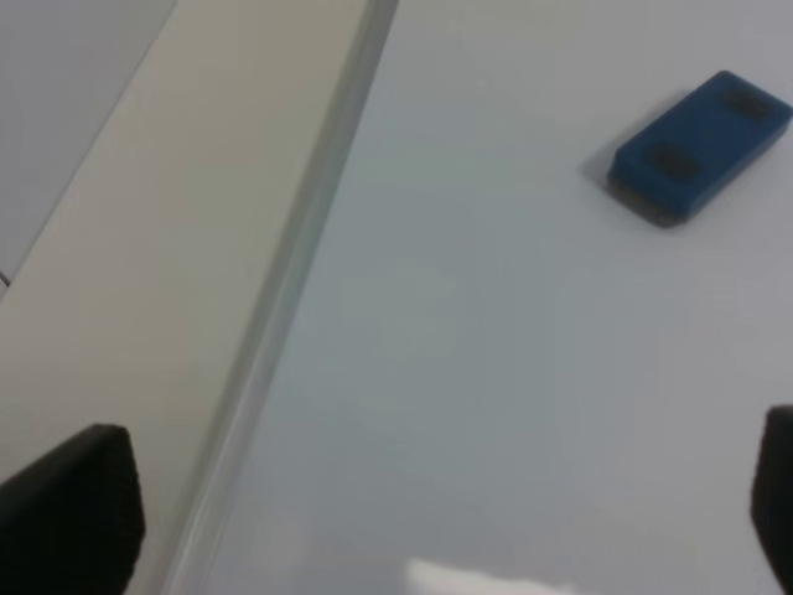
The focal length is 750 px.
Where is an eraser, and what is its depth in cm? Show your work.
Position in the image: (700, 145)
Opposite edges: (628, 207), (758, 88)
Size in pixels = √((758 - 628)² + (207 - 88)²) = 176 px
Real size ≈ 10.6 cm
Distance from the camera = focal length · real size / size in pixels = 750 · 10.6 / 176 = 45.2 cm
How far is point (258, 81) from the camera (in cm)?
53.4
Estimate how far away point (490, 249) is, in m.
0.451
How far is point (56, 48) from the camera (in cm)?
49.9
